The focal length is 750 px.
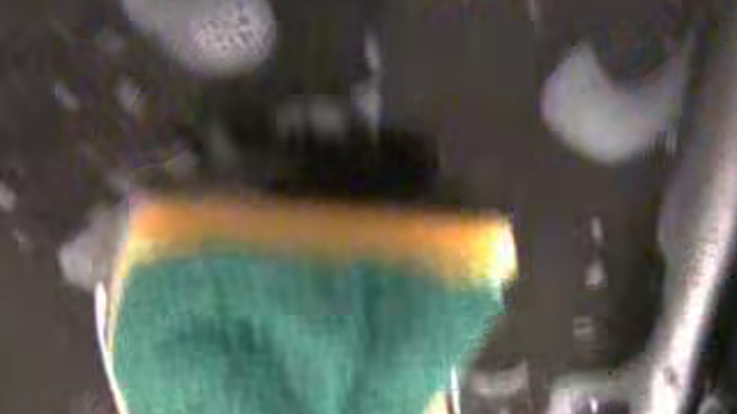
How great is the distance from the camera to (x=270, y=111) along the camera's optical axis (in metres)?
0.14

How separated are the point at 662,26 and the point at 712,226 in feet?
0.13

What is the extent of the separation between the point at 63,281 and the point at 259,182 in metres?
0.04

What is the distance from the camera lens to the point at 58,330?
14.5cm

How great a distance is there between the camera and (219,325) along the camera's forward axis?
0.399 feet

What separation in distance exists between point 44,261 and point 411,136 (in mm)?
73

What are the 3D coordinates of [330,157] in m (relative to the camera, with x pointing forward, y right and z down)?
(0.139, -0.007, -0.009)

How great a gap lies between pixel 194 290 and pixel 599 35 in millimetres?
84

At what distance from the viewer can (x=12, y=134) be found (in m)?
0.14

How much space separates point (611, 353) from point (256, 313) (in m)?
0.08

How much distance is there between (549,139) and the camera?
0.14m

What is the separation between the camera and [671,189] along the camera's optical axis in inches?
5.70

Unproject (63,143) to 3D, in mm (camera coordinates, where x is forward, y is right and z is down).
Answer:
(136, -55, -11)

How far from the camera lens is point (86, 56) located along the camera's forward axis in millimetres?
133

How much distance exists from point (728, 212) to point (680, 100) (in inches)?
0.98

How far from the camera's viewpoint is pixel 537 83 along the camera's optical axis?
0.454 ft

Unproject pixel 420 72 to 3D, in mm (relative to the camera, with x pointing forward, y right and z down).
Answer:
(137, 9, -24)

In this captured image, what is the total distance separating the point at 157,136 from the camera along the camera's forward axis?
0.14 metres
